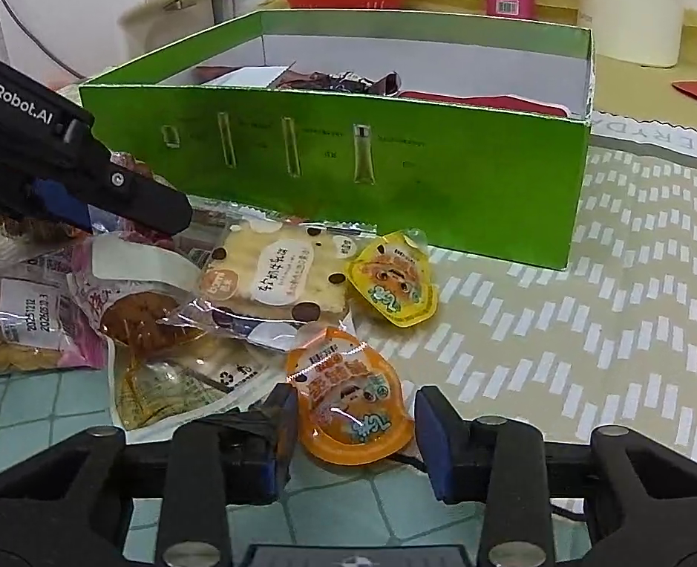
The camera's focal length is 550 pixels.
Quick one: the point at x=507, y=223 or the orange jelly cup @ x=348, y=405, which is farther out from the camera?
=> Probably the point at x=507, y=223.
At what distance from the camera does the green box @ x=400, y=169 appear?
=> 23.3 centimetres or so.
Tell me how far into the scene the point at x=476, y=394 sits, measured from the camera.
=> Depth: 18.0 centimetres.
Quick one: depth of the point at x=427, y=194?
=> About 23.4 centimetres from the camera.
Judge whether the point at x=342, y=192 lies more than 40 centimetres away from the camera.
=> No.
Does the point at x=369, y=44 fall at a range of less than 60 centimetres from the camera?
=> Yes.
